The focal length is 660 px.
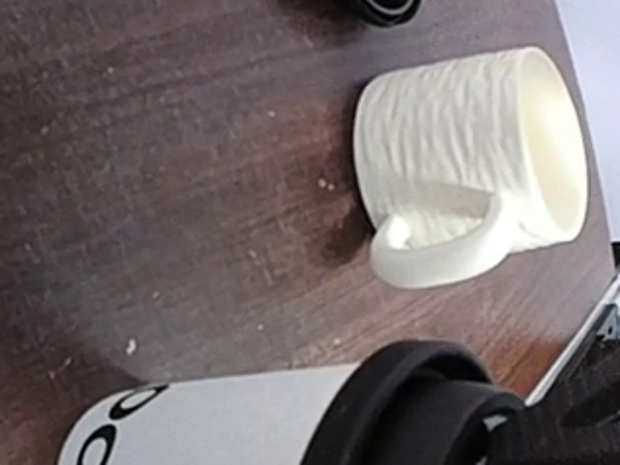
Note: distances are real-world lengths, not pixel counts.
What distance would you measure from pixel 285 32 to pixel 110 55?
0.316 feet

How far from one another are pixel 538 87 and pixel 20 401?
0.881ft

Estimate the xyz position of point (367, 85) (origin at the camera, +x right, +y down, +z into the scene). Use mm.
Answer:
(30, -74, 329)

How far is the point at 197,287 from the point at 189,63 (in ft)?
0.275

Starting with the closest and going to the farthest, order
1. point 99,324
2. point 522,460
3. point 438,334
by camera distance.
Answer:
point 522,460
point 99,324
point 438,334

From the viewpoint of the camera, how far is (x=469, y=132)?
0.884 ft

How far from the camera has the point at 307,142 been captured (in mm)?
286

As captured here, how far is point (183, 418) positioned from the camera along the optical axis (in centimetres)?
14.7

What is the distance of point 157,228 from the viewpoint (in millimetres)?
219

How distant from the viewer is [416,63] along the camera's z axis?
1.226ft

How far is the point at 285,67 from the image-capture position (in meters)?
0.282

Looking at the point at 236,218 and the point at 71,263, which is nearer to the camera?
the point at 71,263

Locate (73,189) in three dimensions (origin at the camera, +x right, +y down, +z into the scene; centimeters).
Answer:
(-7.3, -1.4, 19.5)

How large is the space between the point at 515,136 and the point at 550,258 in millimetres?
275

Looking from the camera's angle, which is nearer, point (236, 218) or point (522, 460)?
point (522, 460)

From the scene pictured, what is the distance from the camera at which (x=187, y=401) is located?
154 mm

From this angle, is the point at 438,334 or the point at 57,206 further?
the point at 438,334

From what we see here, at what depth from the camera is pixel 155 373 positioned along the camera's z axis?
0.210m

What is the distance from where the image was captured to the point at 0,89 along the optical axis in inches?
7.08

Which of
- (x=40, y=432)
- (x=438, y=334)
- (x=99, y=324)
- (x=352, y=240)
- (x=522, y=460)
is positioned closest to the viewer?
(x=522, y=460)

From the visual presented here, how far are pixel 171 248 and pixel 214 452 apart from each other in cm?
10.6

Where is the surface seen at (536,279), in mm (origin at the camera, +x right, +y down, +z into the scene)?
(171, 32, 478)

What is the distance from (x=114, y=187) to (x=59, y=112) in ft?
0.100
